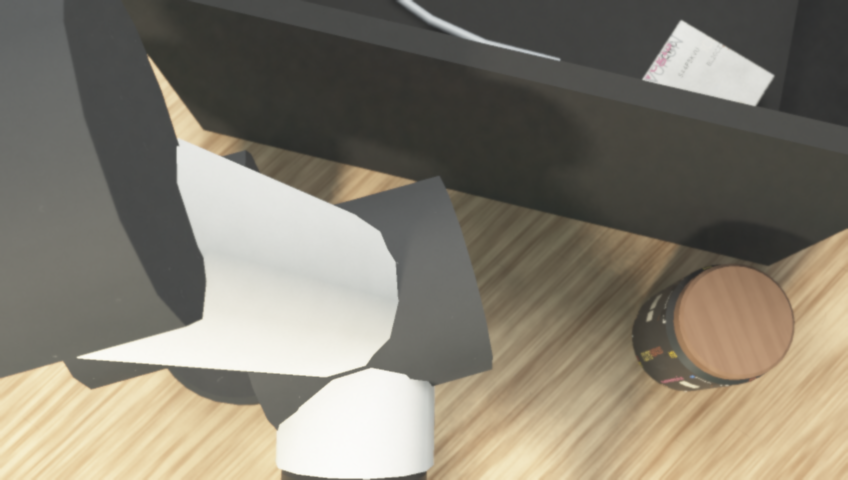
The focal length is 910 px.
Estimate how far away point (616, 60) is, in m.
0.64
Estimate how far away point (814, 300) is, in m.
0.61
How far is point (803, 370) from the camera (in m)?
0.60
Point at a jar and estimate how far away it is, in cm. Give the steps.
Location: (714, 328)
Edges: (704, 267), (721, 386)
Size in pixels = sqrt((721 - 704)^2 + (386 - 267)^2) = 120 px
Physical size: about 6.8 cm
Depth = focal length * physical size / size in pixels = 910 * 6.8 / 120 = 51.6 cm
